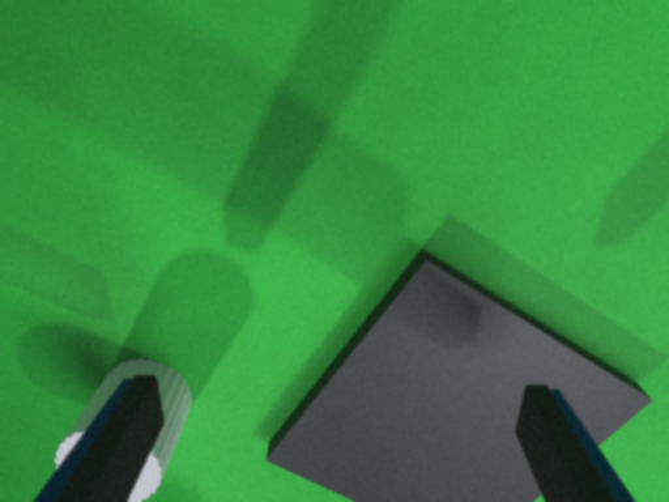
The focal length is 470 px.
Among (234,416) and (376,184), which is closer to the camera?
(376,184)

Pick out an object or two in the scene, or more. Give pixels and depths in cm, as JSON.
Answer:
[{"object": "tile", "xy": [442, 396], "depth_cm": 12.6}]

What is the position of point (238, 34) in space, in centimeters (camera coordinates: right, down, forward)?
(-2.0, -4.4, 9.7)

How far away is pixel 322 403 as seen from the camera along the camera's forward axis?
12.7 cm

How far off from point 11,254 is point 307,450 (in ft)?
0.304

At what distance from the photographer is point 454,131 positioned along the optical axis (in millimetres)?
104

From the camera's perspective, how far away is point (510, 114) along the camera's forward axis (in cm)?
10.3

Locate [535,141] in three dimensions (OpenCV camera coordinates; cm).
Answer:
(4.5, -2.4, 10.5)

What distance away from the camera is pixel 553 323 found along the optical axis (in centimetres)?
12.4

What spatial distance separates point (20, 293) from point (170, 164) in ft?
0.180

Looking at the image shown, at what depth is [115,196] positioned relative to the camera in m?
0.111

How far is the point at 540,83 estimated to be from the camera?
10.0 cm

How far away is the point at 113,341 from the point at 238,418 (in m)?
0.041

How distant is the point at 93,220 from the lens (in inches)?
4.46

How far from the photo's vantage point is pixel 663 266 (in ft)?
0.385

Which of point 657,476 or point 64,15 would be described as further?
point 657,476

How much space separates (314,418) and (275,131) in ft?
0.251
